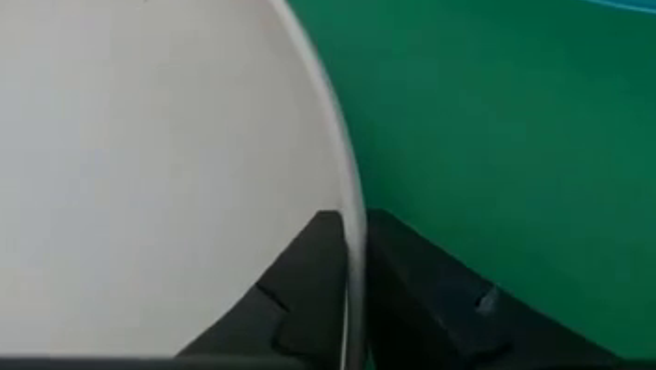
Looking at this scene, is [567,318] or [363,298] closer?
[363,298]

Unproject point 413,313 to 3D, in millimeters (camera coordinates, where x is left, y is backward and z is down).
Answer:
(-10, -77, 16)

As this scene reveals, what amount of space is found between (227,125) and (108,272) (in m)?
0.047

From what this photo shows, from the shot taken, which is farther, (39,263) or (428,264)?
(39,263)

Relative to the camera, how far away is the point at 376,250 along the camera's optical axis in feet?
0.302

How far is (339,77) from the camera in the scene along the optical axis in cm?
15.4

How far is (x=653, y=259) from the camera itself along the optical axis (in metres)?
0.132

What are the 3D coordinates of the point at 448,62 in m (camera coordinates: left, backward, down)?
(-0.029, -0.149, -0.030)

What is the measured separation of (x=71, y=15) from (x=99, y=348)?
0.078m

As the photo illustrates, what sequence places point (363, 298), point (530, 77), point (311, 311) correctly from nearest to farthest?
point (311, 311) → point (363, 298) → point (530, 77)

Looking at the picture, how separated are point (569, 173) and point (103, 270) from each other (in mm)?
109

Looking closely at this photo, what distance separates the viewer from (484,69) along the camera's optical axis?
0.146 m

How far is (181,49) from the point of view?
128mm

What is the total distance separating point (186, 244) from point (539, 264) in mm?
77

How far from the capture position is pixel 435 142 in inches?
5.74

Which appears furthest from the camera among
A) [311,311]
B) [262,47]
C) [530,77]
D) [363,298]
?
[530,77]

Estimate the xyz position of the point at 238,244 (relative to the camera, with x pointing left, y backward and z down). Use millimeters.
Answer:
(19, -126, 12)

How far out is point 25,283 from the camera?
0.147 meters

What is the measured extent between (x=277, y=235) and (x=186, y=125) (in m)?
0.032

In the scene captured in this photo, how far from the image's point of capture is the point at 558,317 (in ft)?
0.438

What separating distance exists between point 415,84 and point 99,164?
0.079 m

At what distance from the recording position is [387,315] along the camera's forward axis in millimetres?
89

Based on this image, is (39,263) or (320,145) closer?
(320,145)
